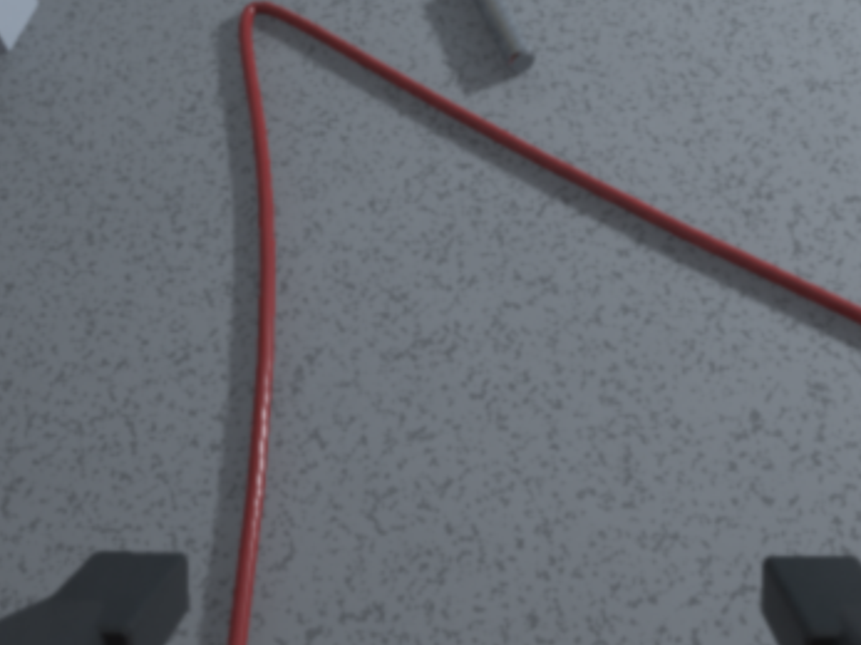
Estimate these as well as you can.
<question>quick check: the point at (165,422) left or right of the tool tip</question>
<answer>left</answer>
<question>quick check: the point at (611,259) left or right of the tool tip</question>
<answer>right</answer>
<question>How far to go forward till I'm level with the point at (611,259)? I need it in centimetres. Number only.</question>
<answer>21.5</answer>
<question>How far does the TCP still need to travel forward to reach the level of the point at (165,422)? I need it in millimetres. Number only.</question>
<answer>186</answer>
